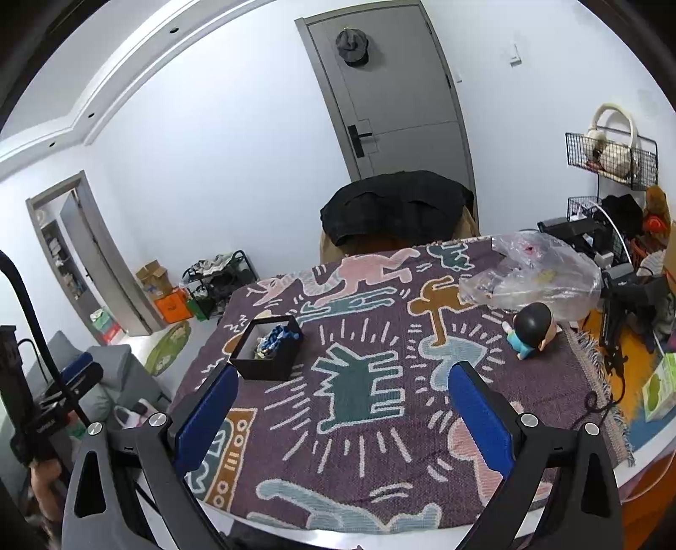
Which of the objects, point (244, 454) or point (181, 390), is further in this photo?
point (181, 390)

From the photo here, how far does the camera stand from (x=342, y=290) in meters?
0.630

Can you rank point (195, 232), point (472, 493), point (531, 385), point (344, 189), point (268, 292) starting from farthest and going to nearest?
point (195, 232), point (344, 189), point (268, 292), point (531, 385), point (472, 493)

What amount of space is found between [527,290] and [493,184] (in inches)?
52.93

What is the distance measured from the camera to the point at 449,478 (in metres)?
0.228

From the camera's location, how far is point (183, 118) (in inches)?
56.04

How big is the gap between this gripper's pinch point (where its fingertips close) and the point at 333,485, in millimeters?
247

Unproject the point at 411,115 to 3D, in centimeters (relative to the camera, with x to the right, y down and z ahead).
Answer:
(46.2, -117.5, 140.9)

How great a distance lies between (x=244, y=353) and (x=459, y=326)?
16.07 inches

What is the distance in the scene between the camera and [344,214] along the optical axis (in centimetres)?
82.3

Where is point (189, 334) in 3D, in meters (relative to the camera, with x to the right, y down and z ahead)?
(-1.458, 0.415, 2.171)

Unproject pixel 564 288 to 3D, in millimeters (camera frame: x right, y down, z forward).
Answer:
(339, -5, 289)

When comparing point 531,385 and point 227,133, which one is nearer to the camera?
point 531,385

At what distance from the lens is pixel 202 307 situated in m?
2.236

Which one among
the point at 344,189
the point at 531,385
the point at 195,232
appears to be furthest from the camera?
the point at 195,232

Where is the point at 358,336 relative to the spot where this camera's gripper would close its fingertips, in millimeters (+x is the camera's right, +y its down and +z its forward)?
(30, 48, 354)

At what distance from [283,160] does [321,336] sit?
1580mm

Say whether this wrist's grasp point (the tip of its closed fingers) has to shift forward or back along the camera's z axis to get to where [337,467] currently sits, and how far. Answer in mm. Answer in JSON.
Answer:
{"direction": "forward", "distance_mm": 155}

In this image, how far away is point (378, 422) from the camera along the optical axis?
12.69 inches

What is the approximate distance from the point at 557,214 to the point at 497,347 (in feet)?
2.748

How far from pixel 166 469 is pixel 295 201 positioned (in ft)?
6.397

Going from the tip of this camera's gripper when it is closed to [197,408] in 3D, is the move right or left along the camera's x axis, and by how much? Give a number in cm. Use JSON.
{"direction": "left", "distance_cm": 5.3}

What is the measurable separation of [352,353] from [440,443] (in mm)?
222

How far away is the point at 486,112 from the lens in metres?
1.011

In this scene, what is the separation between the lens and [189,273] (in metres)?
2.002

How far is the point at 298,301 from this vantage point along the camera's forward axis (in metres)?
0.647

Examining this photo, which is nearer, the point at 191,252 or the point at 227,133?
the point at 227,133
